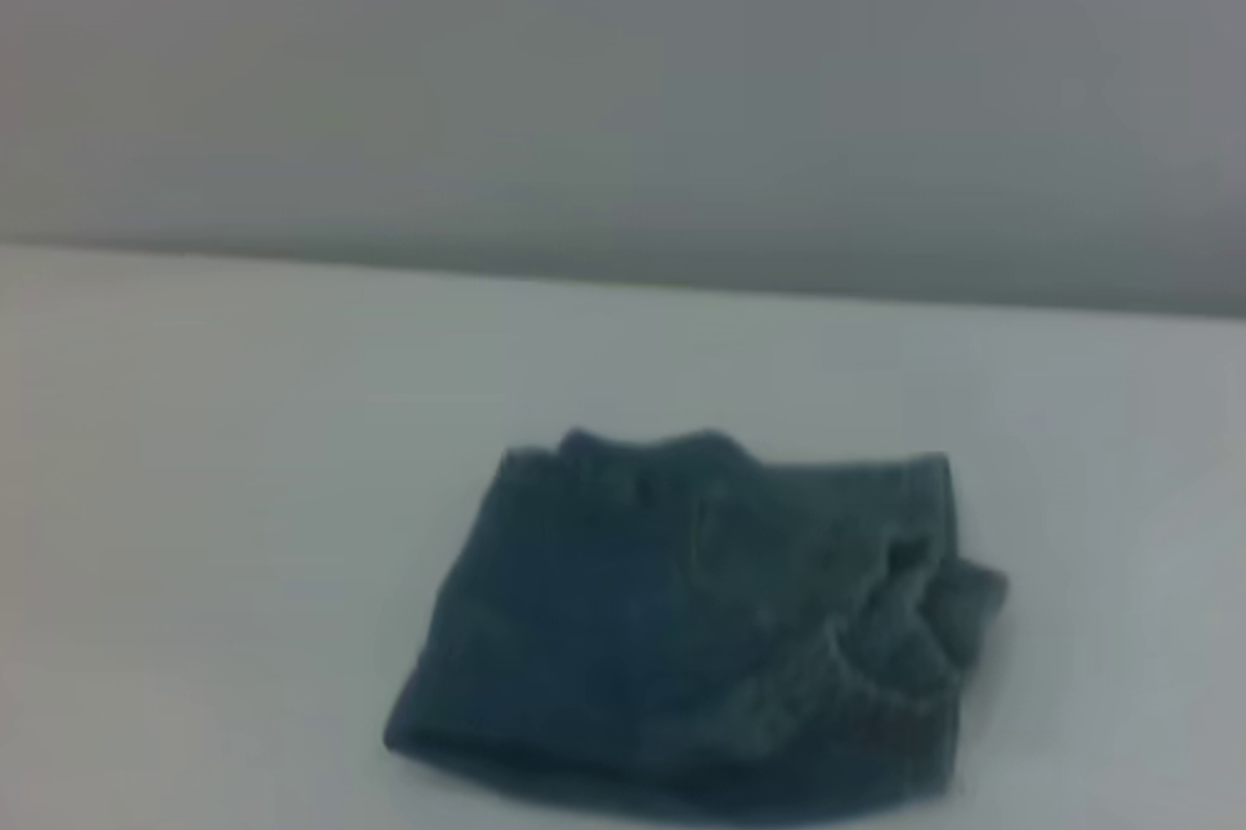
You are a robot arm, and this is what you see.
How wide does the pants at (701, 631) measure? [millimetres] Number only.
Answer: 264
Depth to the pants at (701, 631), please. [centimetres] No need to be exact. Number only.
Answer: 69
